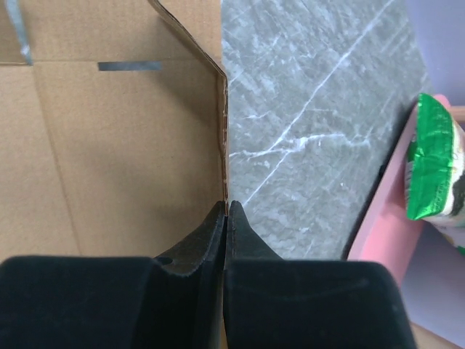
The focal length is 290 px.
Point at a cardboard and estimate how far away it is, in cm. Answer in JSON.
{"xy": [113, 159], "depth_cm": 16.0}
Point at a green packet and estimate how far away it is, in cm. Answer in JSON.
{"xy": [434, 176], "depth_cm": 36.1}
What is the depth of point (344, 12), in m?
0.320
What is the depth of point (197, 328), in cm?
6.3
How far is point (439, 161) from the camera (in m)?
0.366
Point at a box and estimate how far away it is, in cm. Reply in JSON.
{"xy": [386, 239], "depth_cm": 41.8}
